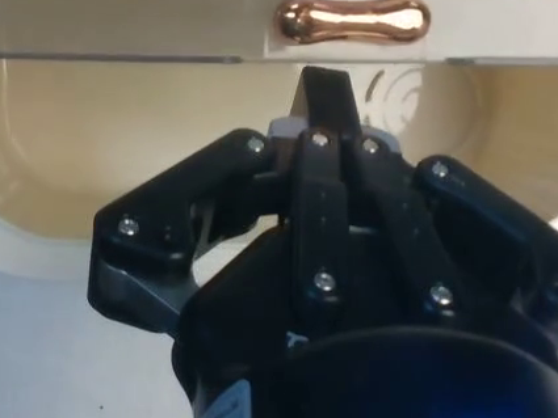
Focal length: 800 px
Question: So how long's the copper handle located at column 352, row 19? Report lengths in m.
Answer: approx. 0.045 m

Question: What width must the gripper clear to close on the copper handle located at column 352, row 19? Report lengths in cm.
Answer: approx. 1.1 cm

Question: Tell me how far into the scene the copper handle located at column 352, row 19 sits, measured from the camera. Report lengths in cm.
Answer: approx. 22.9 cm

